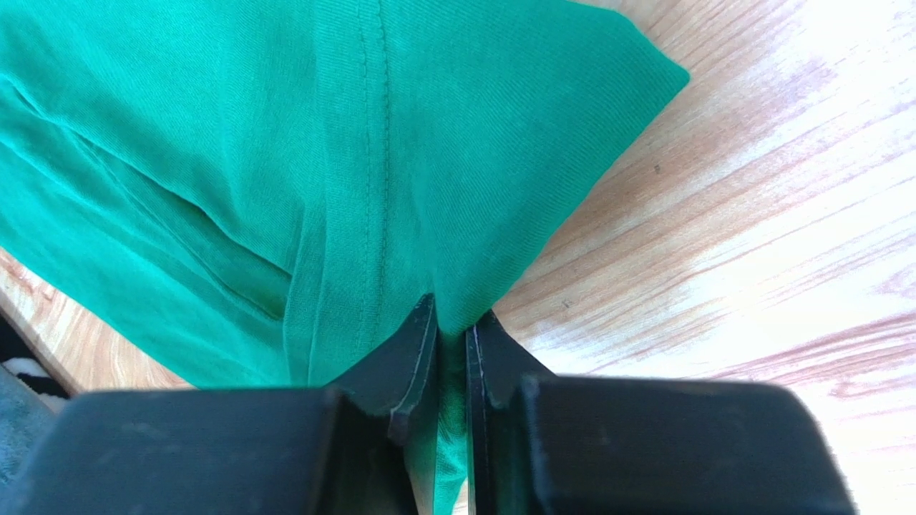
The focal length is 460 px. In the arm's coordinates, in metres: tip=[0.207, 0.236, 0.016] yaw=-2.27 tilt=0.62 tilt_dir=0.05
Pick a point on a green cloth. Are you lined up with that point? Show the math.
Green cloth: at (290, 162)
Where the gripper would land, going straight down: (456, 302)
Error right in the picture ≈ -0.062 m
Error up in the picture ≈ 0.041 m
Picture right, in the arm's axes = (cos(yaw), sin(yaw)) = (cos(-2.27), sin(-2.27)) = (-0.644, -0.765)
Picture up, in the arm's axes = (-sin(yaw), cos(yaw)) = (0.765, -0.644)
Move = error right × picture right + error up × picture up = -0.062 × (-0.644, -0.765) + 0.041 × (0.765, -0.644) = (0.071, 0.021) m
New position = tip + move = (0.207, 0.236) + (0.071, 0.021) = (0.278, 0.257) m
Length of the move = √(0.071² + 0.021²) = 0.074 m
Lined up (within 0.02 m)? 0.074 ≥ 0.02, so no
